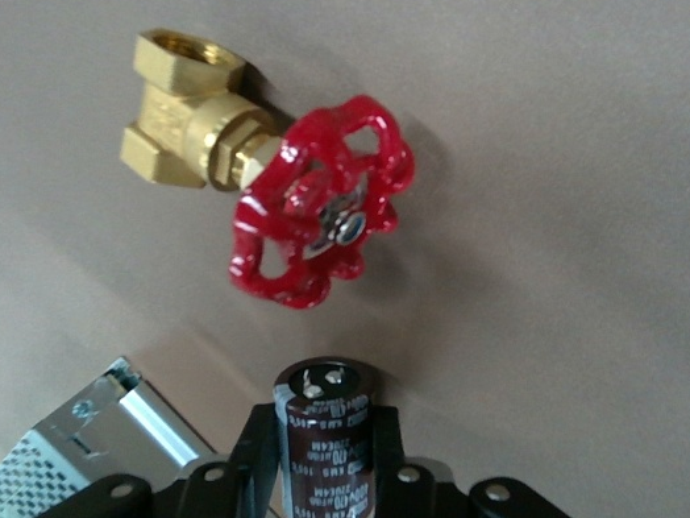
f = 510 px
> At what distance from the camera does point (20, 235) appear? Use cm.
Maybe 19.7 cm.
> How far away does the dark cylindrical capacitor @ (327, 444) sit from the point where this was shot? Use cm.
It's about 14.3 cm away.
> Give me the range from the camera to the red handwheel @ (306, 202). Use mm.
It's 98 mm away.
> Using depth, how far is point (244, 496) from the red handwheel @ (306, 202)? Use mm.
That's roughly 69 mm.
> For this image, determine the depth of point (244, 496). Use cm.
Roughly 11.6 cm.
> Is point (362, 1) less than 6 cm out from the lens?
No.
